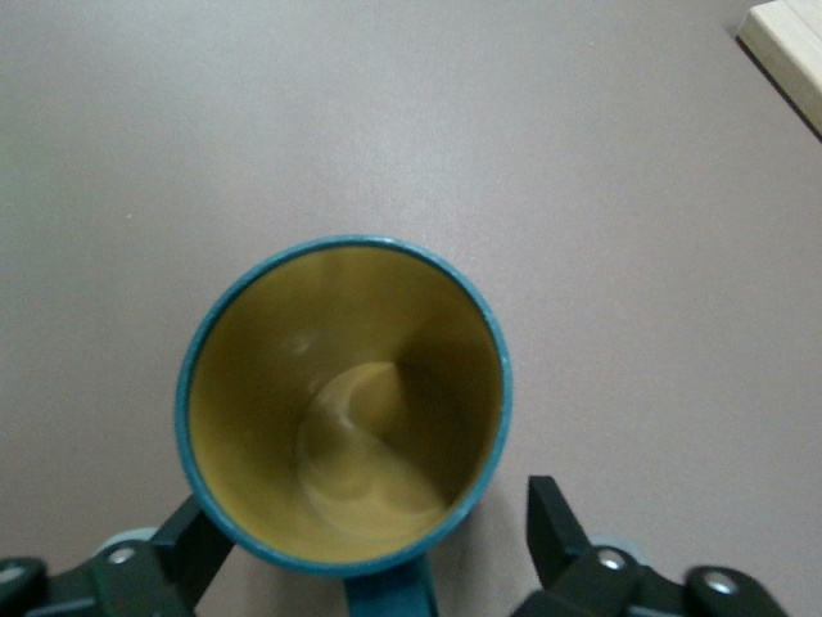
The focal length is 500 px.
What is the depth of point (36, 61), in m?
0.31
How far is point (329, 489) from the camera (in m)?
0.20
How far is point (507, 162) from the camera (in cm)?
26.4
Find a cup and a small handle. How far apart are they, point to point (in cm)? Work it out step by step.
Cup: pixel (343, 404), depth ~ 20.9 cm
Small handle: pixel (398, 591), depth ~ 11.1 cm
Offset in the image plane ~ 3.6 cm
Depth offset = 20.9 - 11.1 = 9.8 cm
Straight-line distance = sqrt(offset in the image plane**2 + depth offset**2) = sqrt(3.6**2 + 9.8**2) = 10.4 cm
